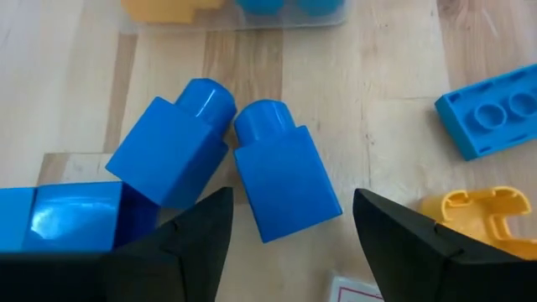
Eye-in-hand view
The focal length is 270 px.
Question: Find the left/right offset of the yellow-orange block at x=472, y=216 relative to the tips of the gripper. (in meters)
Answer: Right: 0.073 m

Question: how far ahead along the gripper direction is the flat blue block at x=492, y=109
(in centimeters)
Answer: Approx. 2.7 cm

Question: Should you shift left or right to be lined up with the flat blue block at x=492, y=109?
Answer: Right

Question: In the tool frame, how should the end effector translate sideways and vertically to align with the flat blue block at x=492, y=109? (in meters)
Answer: Right: 0.092 m, up: 0.030 m

